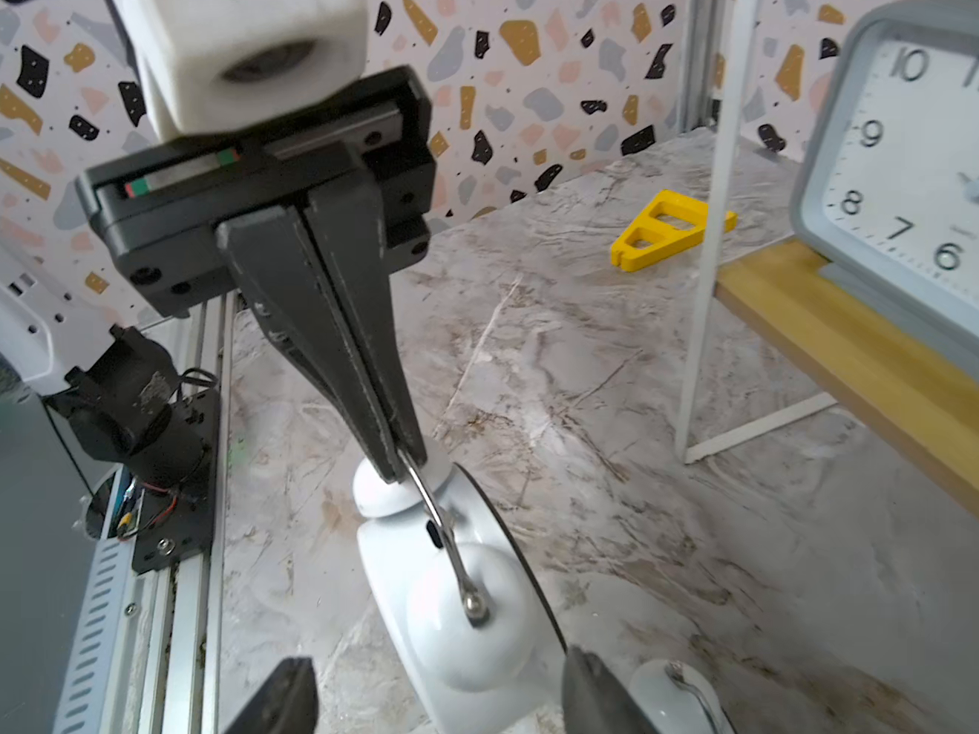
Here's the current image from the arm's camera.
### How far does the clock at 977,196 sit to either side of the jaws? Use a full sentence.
The side offset from the fingertips to the clock at 977,196 works out to 0.207 m right.

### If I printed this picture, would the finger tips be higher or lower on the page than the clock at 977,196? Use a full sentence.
The finger tips are lower in the picture.

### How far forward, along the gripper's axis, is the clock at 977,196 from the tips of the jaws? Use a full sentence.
Along the gripper's pointing direction, the clock at 977,196 lies ahead of the fingertips by 0.144 m.

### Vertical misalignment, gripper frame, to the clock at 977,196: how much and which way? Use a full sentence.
In the eye-in-hand camera, the up/down gap between the gripper's aim and the clock at 977,196 is 0.066 m up.

